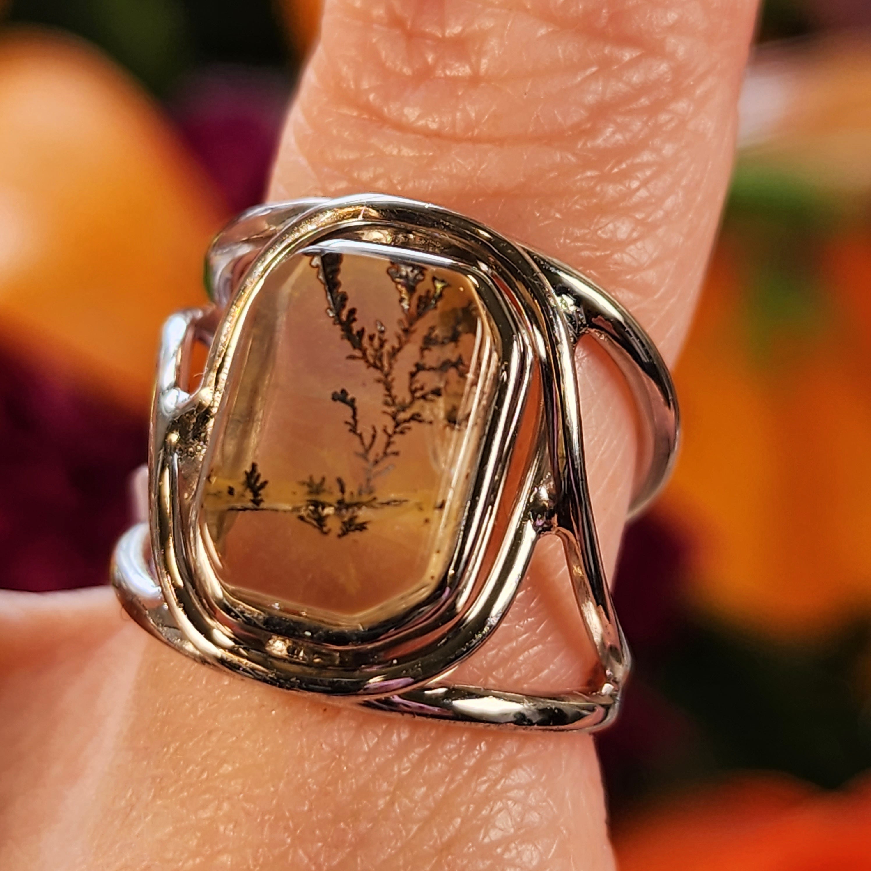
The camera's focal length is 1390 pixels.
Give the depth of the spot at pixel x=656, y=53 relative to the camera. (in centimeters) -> approximately 6.5 cm
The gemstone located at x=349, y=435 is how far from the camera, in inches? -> approximately 2.3 in
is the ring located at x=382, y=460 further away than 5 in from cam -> no
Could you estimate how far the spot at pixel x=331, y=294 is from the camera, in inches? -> approximately 2.3 in
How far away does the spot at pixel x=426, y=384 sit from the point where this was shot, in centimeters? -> approximately 5.9 cm
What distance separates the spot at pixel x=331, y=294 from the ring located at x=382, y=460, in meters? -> approximately 0.007 m
